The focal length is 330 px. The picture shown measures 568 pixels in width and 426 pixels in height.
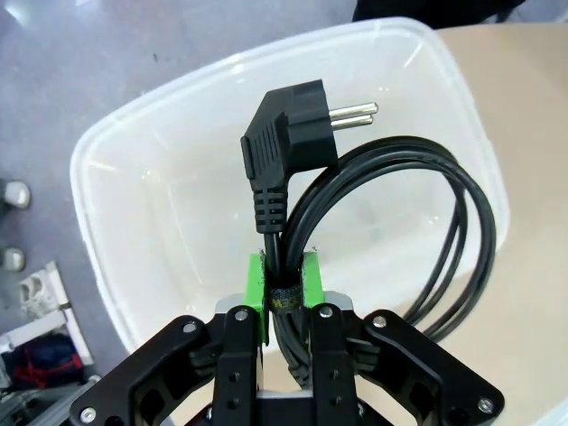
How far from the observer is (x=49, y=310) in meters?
1.202

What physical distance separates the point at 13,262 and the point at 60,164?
55.8cm

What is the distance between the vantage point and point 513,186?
335 mm

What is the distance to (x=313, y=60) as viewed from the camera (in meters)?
0.261

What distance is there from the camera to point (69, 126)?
1.266 metres

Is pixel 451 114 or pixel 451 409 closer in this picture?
pixel 451 409

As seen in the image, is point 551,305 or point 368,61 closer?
point 368,61

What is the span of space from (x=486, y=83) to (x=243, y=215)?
341 millimetres

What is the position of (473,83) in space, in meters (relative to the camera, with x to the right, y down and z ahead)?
(0.235, -0.162, 0.337)

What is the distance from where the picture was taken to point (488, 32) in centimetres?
33.5

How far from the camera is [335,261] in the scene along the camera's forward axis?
0.336m

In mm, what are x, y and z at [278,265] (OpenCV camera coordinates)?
(-2, 24, 145)

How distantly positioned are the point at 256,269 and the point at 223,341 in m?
0.047

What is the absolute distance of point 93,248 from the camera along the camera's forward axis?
22.8 cm

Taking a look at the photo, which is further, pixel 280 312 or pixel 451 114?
pixel 451 114

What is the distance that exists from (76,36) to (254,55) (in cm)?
167.3

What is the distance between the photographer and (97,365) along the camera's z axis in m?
1.261

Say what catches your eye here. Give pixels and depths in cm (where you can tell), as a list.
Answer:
- band (286,294)
- plug (290,132): 12.4 cm
